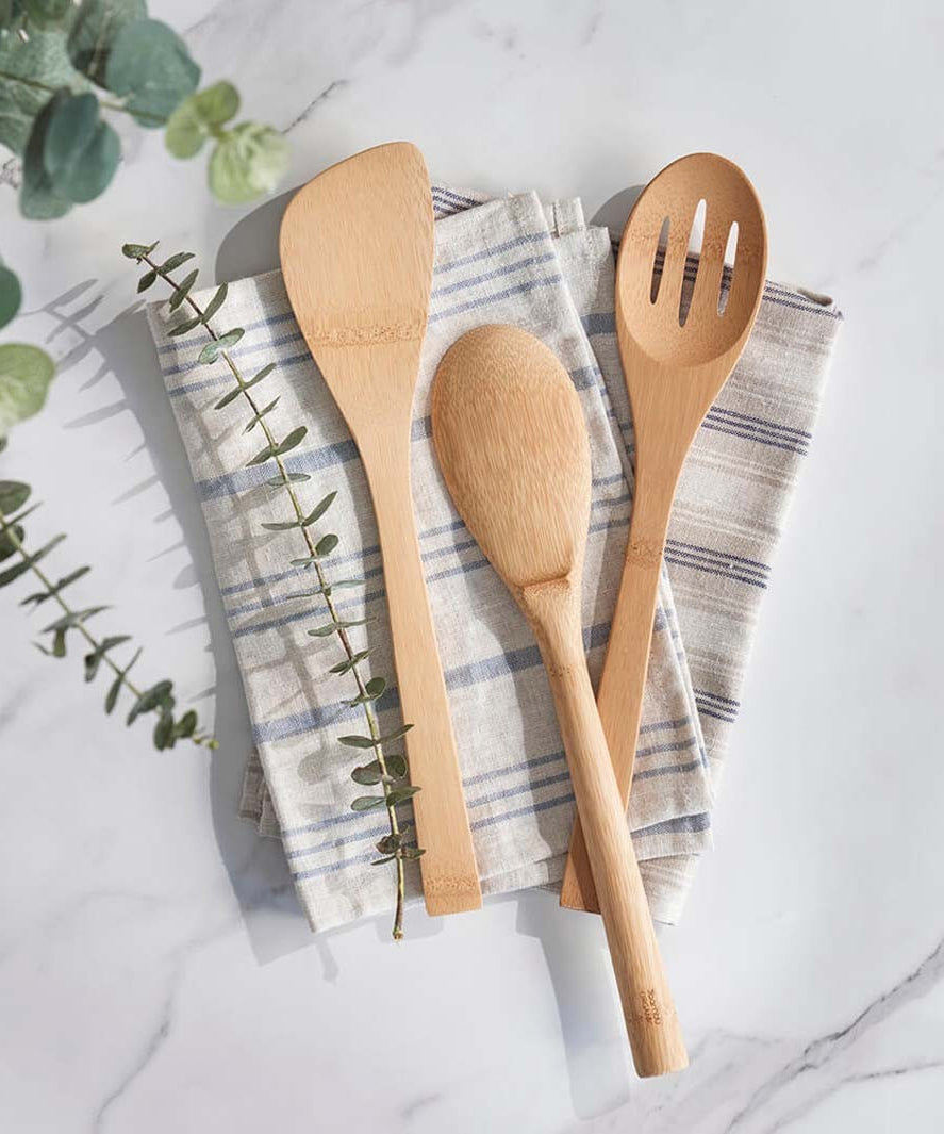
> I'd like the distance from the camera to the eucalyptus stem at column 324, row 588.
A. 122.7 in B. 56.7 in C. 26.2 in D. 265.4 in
C
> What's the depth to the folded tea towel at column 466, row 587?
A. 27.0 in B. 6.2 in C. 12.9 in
A
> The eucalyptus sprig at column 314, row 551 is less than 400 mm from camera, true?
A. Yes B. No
B
